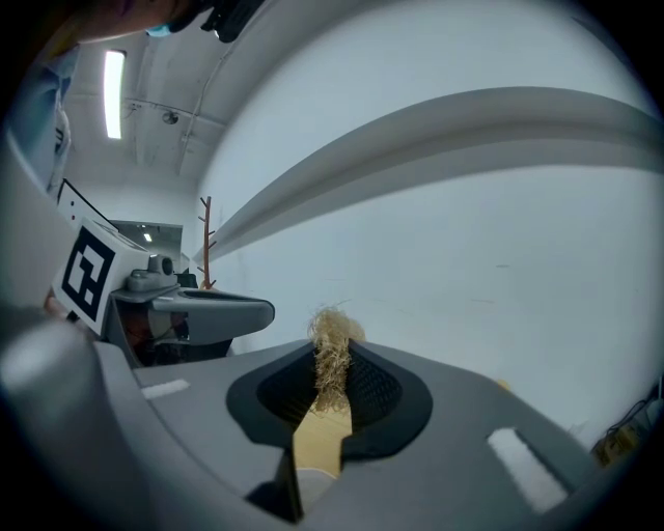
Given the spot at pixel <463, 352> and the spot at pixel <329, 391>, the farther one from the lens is the spot at pixel <463, 352>.
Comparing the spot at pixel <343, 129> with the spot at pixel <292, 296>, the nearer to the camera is the spot at pixel <343, 129>.
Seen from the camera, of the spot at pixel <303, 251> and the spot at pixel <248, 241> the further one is the spot at pixel <248, 241>.
